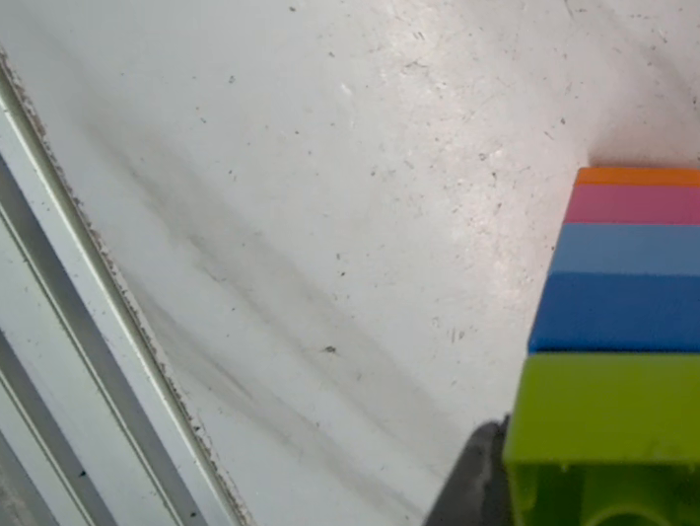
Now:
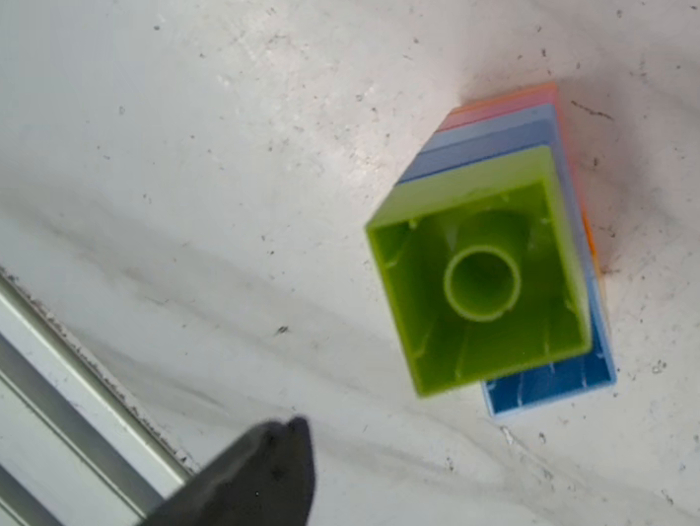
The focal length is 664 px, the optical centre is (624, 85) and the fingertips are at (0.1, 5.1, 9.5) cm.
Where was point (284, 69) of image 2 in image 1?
[413, 99]
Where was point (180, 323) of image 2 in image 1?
[231, 305]
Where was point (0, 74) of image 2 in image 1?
out of view
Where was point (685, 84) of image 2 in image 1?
out of view
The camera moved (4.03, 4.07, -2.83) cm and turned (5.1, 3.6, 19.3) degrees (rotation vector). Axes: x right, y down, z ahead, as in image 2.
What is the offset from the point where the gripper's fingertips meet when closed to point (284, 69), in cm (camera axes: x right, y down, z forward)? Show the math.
Same point in image 1: (413, 99)
Lens distortion: small
With the camera's turn undone = (413, 99) rotated by (-5.1, -3.6, -19.3) degrees = (392, 237)
Parallax in y = 237 - 69 = 168 px
Pixels from centre = 237 - 85 = 152 px
Depth = (focal length × move down - pixels from centre × move ahead) / parallax = (664 × 4.07 - 152 × (-2.83)) / 168 = (2702.48 - (-430.16)) / 168 = 3132.64 / 168 = 18.6 cm
Right of the camera = (x - centre x) × depth / focal length = (284 - 624) × 18.6 / 664 = -9.5 cm
Down from the camera = (y - centre y) × depth / focal length = (69 - 85) × 18.6 / 664 = -0.4 cm
From the fingertips = (right, down, depth) - fingertips = (-9.5, -0.4, 18.6) - (0.1, 5.1, 9.5) = (-9.6, -5.5, 9.1) cm
Between the fingers? no
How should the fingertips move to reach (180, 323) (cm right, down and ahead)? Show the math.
Same point in image 1: (231, 305)
Lens distortion: small
With the camera's turn undone = (231, 305) rotated by (-5.1, -3.6, -19.3) degrees = (269, 518)
Parallax in y = 518 - 323 = 195 px
Pixels from centre = 518 - 85 = 433 px
Depth = (focal length × move down - pixels from centre × move ahead) / parallax = (664 × 4.07 - 433 × (-2.83)) / 195 = (2702.48 - (-1225.39)) / 195 = 3927.87 / 195 = 20.1 cm
Right of the camera ≈ -13.4 cm
Down from the camera ≈ 6.7 cm
From the fingertips = (right, down, depth) - fingertips = (-13.4, 6.7, 20.1) - (0.1, 5.1, 9.5) = (-13.5, 1.6, 10.6) cm
Between the fingers? no
